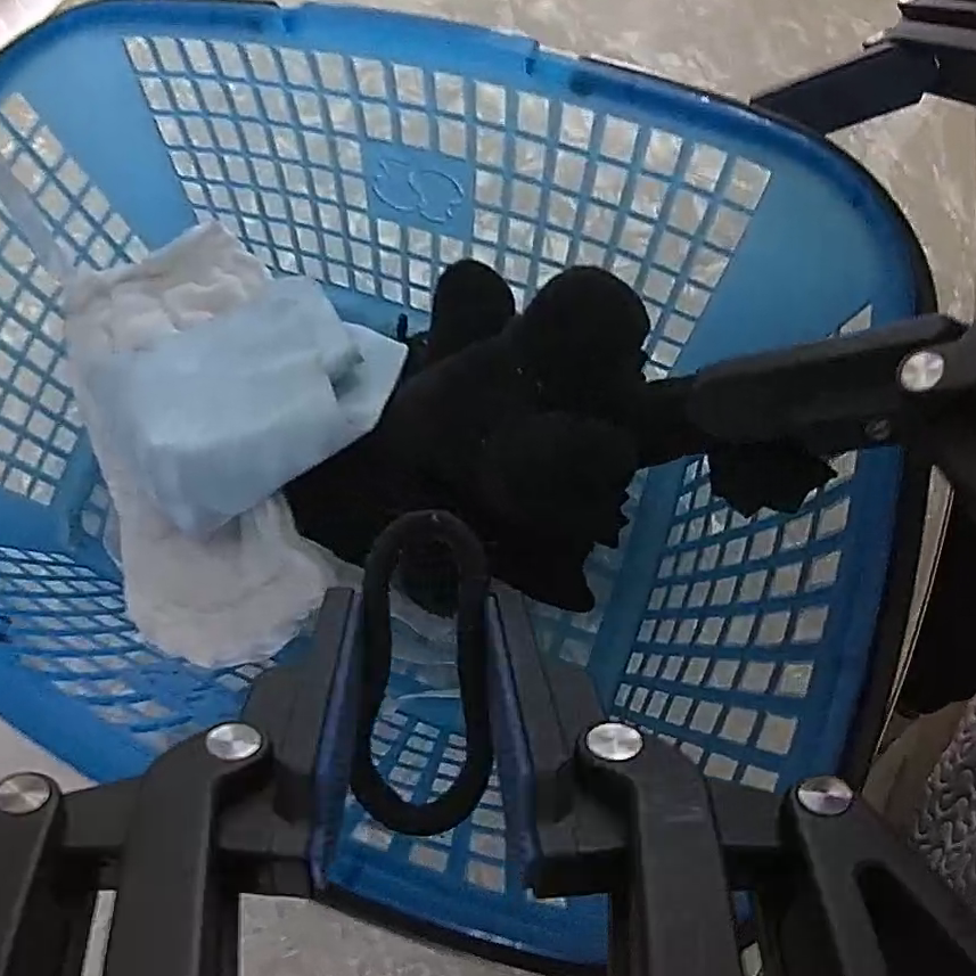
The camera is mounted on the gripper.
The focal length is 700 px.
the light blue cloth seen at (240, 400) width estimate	0.073 m
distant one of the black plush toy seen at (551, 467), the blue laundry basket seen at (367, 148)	the blue laundry basket
